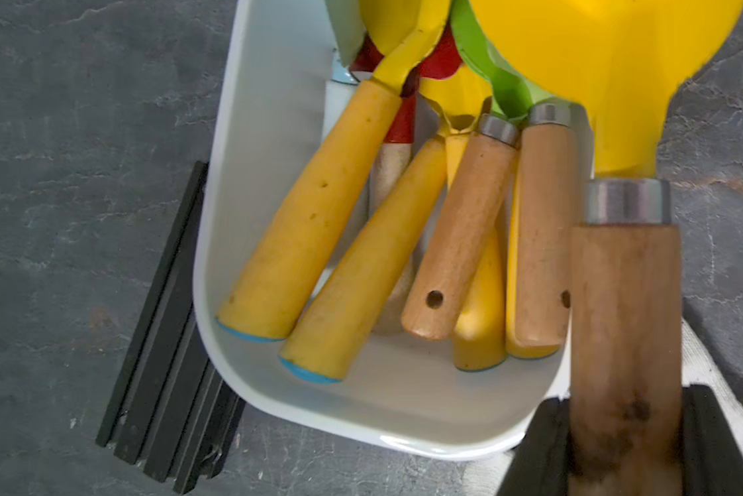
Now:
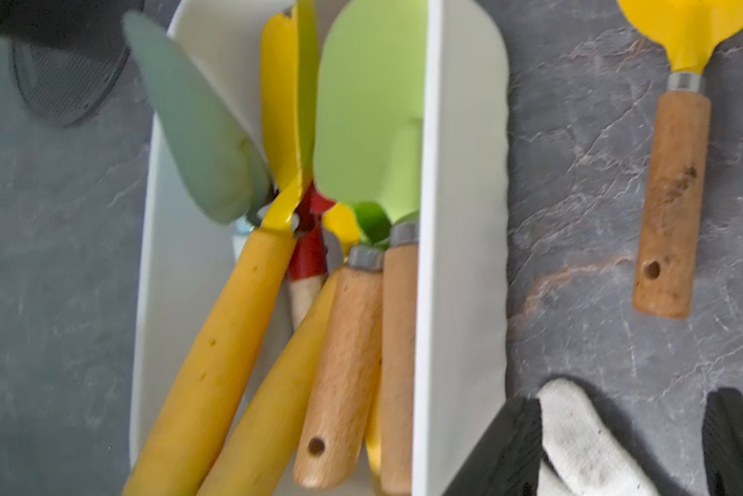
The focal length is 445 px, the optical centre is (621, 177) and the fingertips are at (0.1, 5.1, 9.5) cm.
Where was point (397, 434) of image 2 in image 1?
[541, 292]
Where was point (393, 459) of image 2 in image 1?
[535, 315]
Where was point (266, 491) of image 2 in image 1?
[362, 336]
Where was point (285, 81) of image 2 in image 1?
out of view
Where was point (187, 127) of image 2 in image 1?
out of view
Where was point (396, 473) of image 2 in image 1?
[540, 327]
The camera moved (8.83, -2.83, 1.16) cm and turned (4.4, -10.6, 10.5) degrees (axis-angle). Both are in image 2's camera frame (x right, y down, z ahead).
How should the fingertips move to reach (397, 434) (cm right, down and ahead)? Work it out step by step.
Same point in image 1: (541, 292)
Lens distortion: small
Without the rotation = (541, 292) rotated by (-4.4, 10.6, -10.5) degrees = (648, 333)
Shift in x = 648 − 397 = 251 px
Pixels from centre = 648 − 621 = 27 px
Depth = (focal length × move right − pixels from centre × move ahead) / shift = (445 × 8.83 − 27 × 1.16) / 251 = (3929.35 − 31.32) / 251 = 3898.03 / 251 = 15.5 cm
Right of the camera ≈ -7.8 cm
Down from the camera ≈ 8.4 cm
From the fingertips = (right, down, depth) − fingertips = (-7.8, 8.4, 15.5) − (0.1, 5.1, 9.5) = (-7.9, 3.3, 6.0) cm
Between the fingers? no
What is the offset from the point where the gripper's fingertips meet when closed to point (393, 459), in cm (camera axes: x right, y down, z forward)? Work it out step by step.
Same point in image 1: (535, 315)
Lens distortion: small
Without the rotation = (535, 315) rotated by (-4.4, 10.6, -10.5) degrees = (647, 357)
Shift in x = 647 − 393 = 254 px
Pixels from centre = 647 − 621 = 26 px
Depth = (focal length × move right − pixels from centre × move ahead) / shift = (445 × 8.83 − 26 × 1.16) / 254 = (3929.35 − 30.16) / 254 = 3899.19 / 254 = 15.4 cm
Right of the camera ≈ -7.9 cm
Down from the camera ≈ 9.1 cm
From the fingertips = (right, down, depth) − fingertips = (-7.9, 9.1, 15.4) − (0.1, 5.1, 9.5) = (-8.0, 4.0, 5.9) cm
Between the fingers? no
